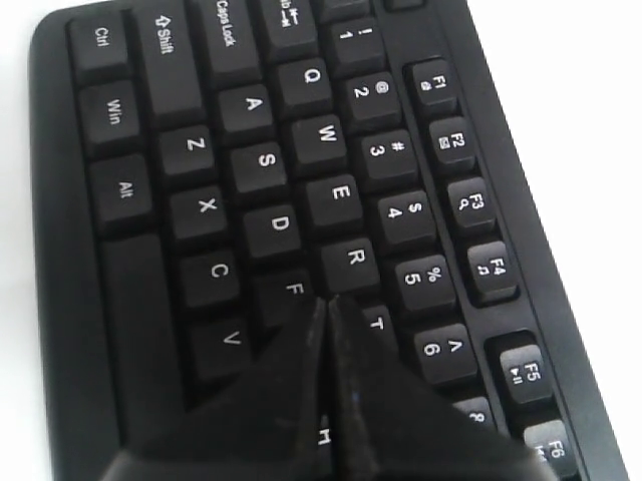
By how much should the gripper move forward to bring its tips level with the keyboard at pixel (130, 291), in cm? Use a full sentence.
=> The remaining forward travel before the fingers are even with the keyboard at pixel (130, 291) is 1.8cm.
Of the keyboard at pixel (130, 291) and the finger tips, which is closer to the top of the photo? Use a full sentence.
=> The keyboard at pixel (130, 291) is closer to the top edge than the finger tips.
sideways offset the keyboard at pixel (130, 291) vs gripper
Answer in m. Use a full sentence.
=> Taken left-right from the claw, the keyboard at pixel (130, 291) is located 0.052m left.
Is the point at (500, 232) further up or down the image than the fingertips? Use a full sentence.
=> The point at (500, 232) is further up in the image.
